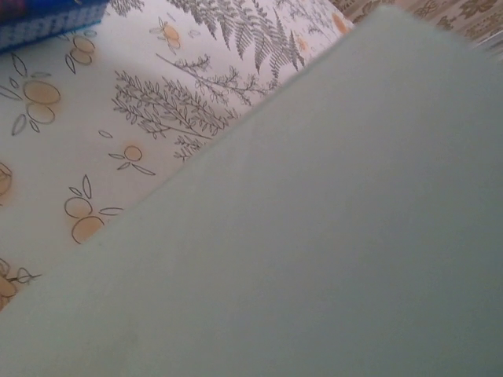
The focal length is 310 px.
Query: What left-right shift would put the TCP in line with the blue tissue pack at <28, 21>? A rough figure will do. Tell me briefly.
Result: Estimate: 3 inches to the left.
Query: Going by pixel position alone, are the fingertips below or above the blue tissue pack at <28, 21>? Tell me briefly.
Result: The fingertips appear below the blue tissue pack at <28, 21> in the frame.
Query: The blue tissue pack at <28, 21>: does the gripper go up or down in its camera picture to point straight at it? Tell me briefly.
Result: I'd say up.
